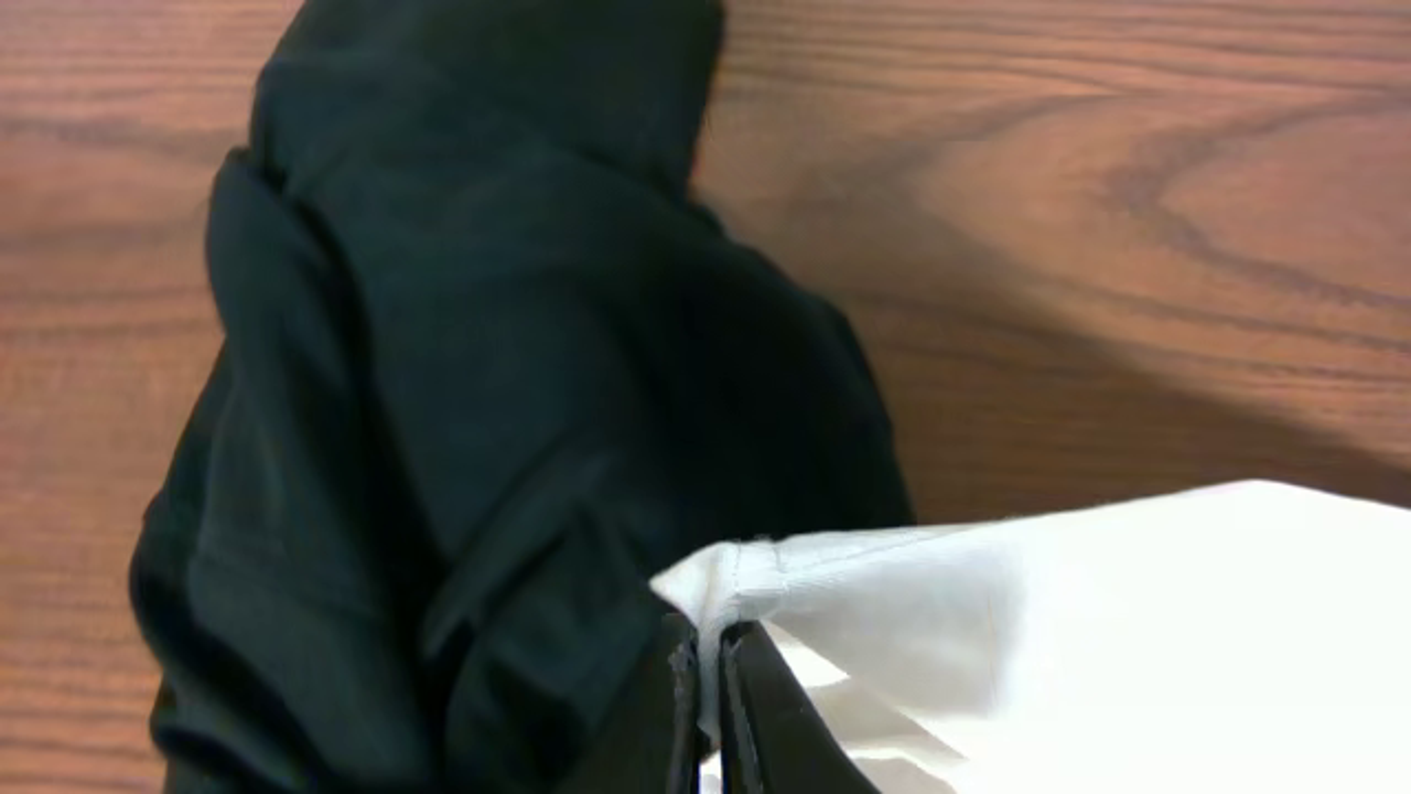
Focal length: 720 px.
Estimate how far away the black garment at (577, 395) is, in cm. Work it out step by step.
Actual size ≈ 21.0 cm
Edges: (203, 395), (876, 395)
Apparent size = 876 − 203 = 673 px
Distance = focal length × actual size / apparent size = 720 × 21.0 / 673 = 22.5 cm
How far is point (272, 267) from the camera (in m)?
0.218
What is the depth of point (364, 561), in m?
0.192
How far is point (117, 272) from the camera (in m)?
0.264
